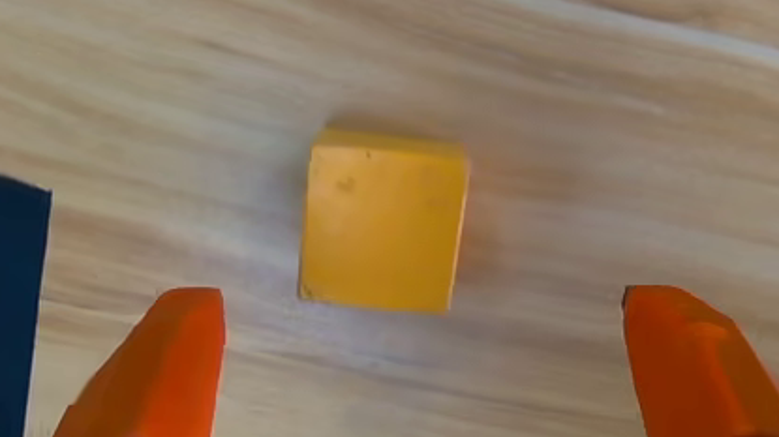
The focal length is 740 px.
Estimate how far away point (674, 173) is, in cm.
21.3
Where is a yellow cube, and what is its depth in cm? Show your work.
Location: (385, 199)
Edges: (306, 213), (461, 230)
Size in pixels = √((461 − 306)² + (230 − 213)²) = 156 px
Real size ≈ 3.8 cm
Distance from the camera = focal length × real size ÷ size in pixels = 740 × 3.8 ÷ 156 = 18.0 cm
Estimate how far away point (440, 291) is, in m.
0.185
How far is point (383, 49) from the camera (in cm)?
20.5
